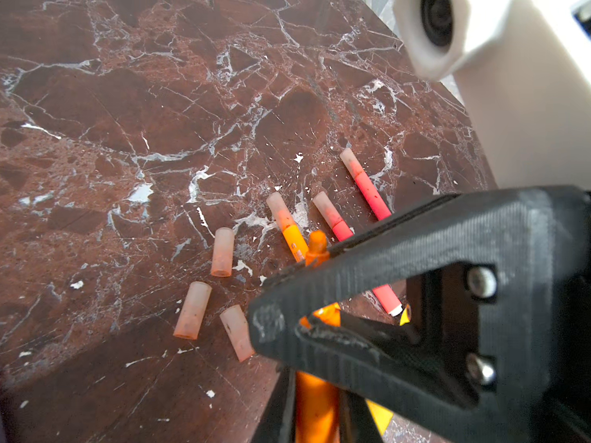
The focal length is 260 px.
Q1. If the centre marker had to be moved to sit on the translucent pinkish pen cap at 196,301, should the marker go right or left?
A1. Left.

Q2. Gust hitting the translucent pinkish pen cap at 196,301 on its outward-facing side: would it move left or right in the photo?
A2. Right.

